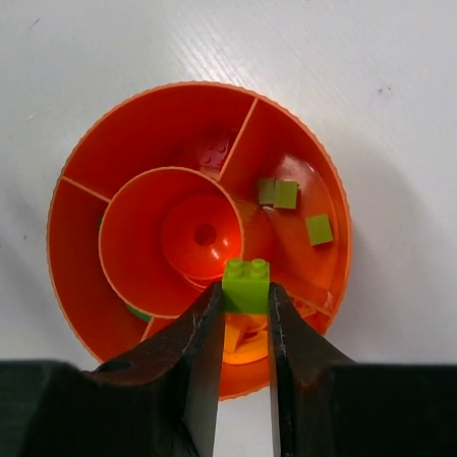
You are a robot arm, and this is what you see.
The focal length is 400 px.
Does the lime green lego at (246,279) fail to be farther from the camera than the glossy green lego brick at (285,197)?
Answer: yes
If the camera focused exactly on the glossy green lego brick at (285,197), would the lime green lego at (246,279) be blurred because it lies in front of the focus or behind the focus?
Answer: in front of the focus
